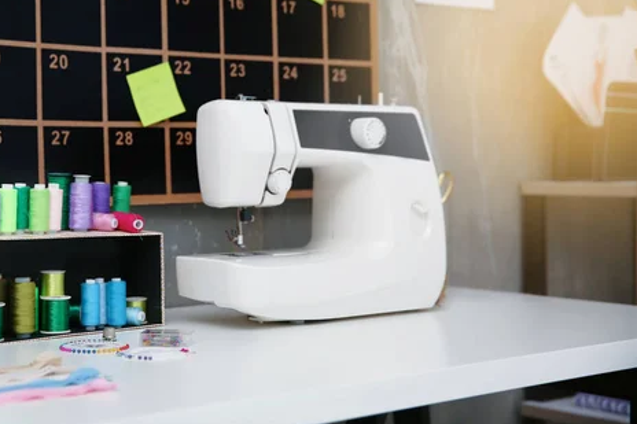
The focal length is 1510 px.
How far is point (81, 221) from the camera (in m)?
1.871
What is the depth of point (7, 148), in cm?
194.6
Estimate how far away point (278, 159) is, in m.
1.872
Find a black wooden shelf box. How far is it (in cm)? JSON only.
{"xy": [61, 257], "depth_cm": 199.7}
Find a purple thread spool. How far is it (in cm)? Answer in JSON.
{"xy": [81, 203], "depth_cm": 187.5}
